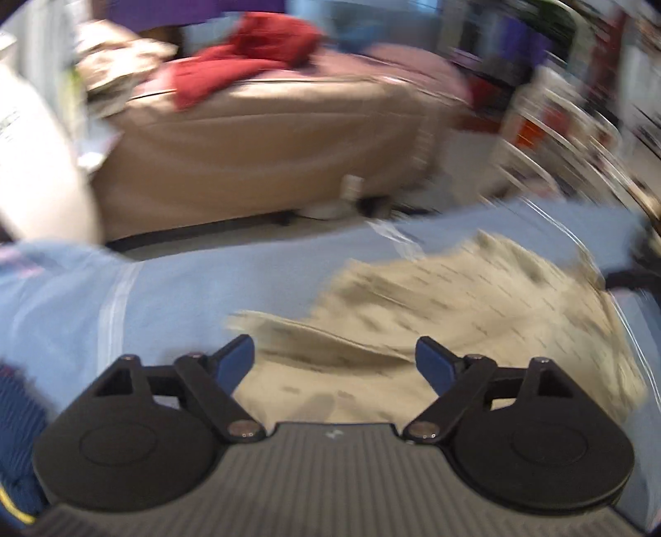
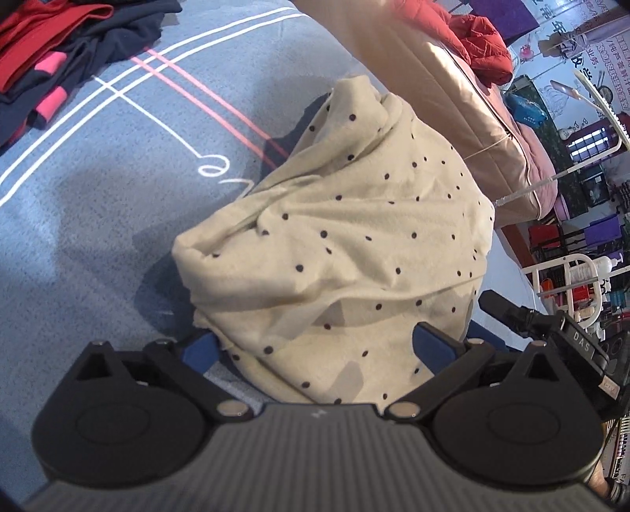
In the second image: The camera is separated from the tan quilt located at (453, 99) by 76.3 centimetres.
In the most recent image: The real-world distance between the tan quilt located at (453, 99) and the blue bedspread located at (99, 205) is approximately 96.3 centimetres.
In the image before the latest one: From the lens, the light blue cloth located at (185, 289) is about 26.8 centimetres away.
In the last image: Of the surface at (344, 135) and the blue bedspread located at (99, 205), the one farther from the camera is the surface at (344, 135).
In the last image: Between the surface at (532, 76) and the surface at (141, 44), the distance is 396.8 centimetres.
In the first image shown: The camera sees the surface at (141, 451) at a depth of 4.6 centimetres.
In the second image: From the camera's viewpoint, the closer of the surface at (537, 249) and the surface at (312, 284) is the surface at (312, 284).
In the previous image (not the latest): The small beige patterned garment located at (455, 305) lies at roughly 27.6 centimetres from the camera.
